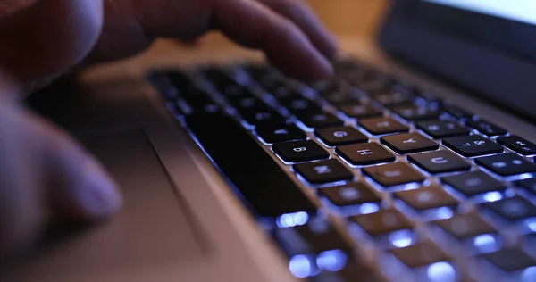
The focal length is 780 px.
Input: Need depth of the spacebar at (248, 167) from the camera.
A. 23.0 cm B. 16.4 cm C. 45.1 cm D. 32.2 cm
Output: A
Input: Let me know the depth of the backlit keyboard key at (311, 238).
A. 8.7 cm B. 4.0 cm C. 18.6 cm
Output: C
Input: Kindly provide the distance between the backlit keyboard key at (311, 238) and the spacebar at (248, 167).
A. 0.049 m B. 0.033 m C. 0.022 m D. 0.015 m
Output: A
